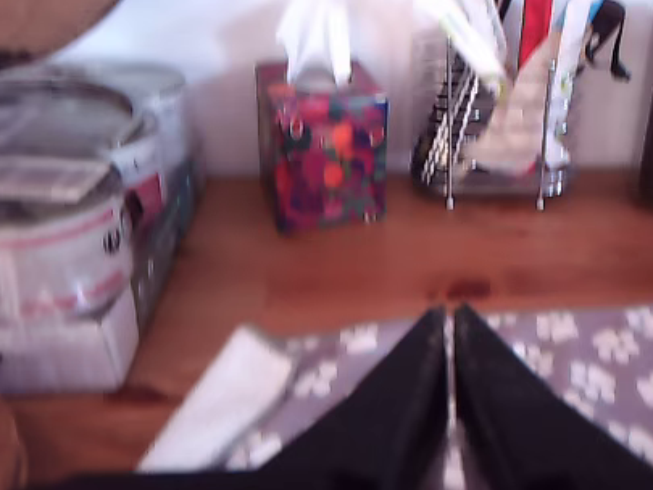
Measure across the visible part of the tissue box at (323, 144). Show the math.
Actual size ~ 13.9 cm
Edge pixels: (323, 68), (323, 226)
Apparent size = 226 - 68 = 158 px
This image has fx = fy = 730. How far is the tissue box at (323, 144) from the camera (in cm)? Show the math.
Distance = focal length * actual size / apparent size = 730 * 13.9 / 158 = 64.2 cm
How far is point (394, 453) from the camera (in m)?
0.084
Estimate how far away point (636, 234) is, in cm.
64.8
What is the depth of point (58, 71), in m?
0.624
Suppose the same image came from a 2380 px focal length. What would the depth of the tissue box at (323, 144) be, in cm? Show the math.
Distance = focal length * actual size / apparent size = 2380 * 13.9 / 158 = 209.4 cm
